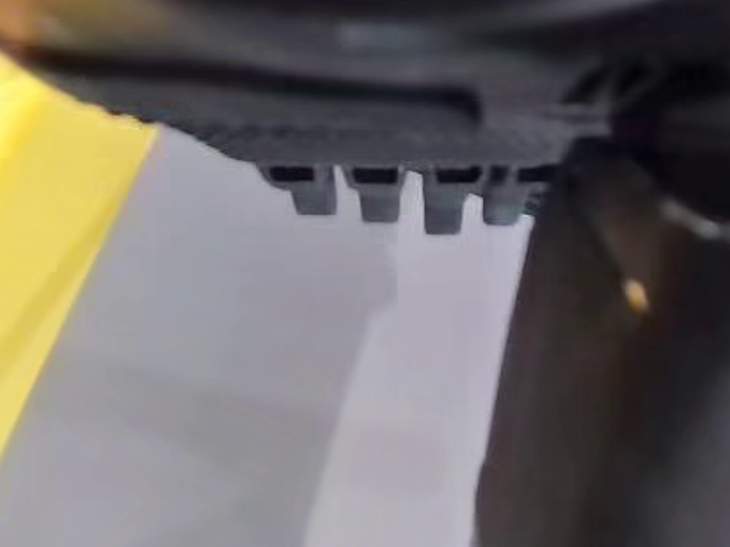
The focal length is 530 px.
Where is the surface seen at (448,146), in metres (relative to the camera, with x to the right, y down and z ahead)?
(0.012, -0.019, 0.077)

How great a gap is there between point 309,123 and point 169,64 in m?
0.018

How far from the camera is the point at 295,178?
11.6 centimetres

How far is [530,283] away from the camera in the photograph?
63mm

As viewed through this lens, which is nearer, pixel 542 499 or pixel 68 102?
pixel 542 499

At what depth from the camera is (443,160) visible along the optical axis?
86 millimetres

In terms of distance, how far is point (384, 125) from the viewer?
7.0 cm

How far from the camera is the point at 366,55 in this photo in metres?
0.054

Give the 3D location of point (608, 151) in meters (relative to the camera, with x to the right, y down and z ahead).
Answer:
(0.026, -0.013, 0.054)

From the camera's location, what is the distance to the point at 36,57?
0.198ft

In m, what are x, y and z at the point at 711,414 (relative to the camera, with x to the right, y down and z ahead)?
(0.030, 0.012, 0.043)

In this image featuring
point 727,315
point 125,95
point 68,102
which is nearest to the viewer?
point 727,315

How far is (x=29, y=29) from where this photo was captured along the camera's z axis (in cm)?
5.7

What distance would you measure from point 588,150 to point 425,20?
22 millimetres

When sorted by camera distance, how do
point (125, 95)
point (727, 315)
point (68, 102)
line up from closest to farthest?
point (727, 315) < point (125, 95) < point (68, 102)

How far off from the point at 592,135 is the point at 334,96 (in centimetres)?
3.0

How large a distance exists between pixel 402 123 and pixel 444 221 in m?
0.073

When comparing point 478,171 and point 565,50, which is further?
point 478,171

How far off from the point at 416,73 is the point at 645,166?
2.5 cm

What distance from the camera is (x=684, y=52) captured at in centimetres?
5.1

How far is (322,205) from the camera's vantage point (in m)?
0.130

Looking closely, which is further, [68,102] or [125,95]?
[68,102]

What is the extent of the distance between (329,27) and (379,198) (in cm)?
8.1
